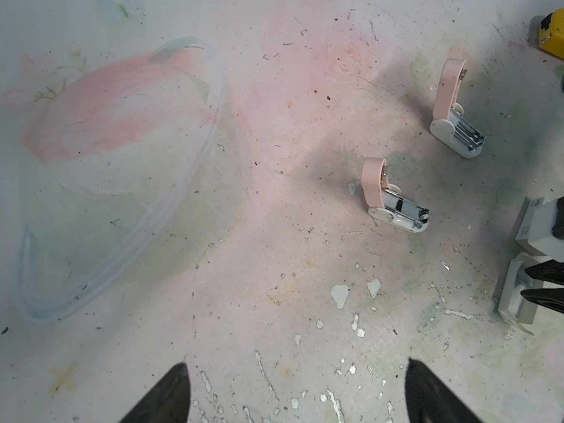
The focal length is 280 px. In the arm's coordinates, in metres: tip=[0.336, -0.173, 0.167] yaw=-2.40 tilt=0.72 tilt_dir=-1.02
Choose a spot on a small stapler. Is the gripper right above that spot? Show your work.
Small stapler: pixel (452, 129)
Spot straight below the gripper: (263, 319)
Offset right in the picture ≈ 0.195 m
Offset up in the picture ≈ 0.177 m
Picture right, in the arm's axes = (cos(yaw), sin(yaw)) = (cos(-2.40), sin(-2.40)) = (-0.737, -0.675)
Picture up, in the arm's axes = (-sin(yaw), cos(yaw)) = (0.675, -0.737)
Move = offset right × picture right + offset up × picture up = 0.195 × (-0.737, -0.675) + 0.177 × (0.675, -0.737) = (-0.024, -0.262) m
Goal = tip + move = (0.336, -0.173) + (-0.024, -0.262) = (0.312, -0.435) m
Length of the move = √((-0.024)² + (-0.262)²) = 0.263 m
Lined up (within 0.02 m)? 0.263 ≥ 0.02, so no
